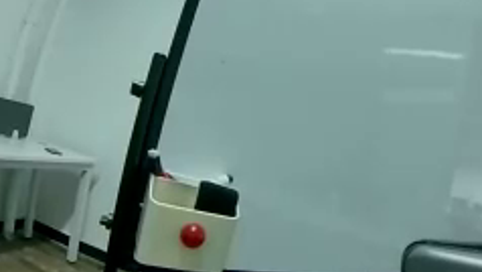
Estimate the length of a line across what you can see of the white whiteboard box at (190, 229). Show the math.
Physical size ≈ 11.4 cm
Edge pixels: (143, 219), (232, 239)
Size in pixels = √((232 - 143)² + (239 - 219)²) = 91 px
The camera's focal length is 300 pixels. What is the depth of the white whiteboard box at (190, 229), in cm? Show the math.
Distance = focal length × physical size / size in pixels = 300 × 11.4 / 91 = 37.6 cm
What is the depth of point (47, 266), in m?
1.734
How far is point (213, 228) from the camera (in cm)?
37.5
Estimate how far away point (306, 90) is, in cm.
52.6
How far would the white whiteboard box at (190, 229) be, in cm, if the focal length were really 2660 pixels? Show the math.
Distance = focal length × physical size / size in pixels = 2660 × 11.4 / 91 = 333.2 cm
